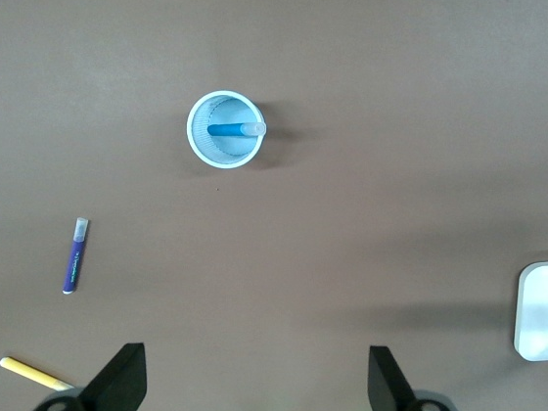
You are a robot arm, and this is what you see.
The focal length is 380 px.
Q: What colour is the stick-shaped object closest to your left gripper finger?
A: Yellow
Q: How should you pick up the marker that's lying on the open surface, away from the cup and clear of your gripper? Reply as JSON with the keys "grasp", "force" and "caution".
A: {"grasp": "close the fingers across the middle of the barrel, at right angles to its length", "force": "light to moderate", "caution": "it may roll if nudged, so centre the fingers over it before closing"}
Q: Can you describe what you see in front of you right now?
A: I'm looking down at a plain grey-brown surface with a round, pale cup near the top that has a marker inside it. Two more marker-like sticks lie to the left, one of them partly behind my gripper, and a pale object with rounded corners is cut off at the right edge. My two dark gripper fingers show at the bottom.
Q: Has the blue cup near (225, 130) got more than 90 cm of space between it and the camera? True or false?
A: false
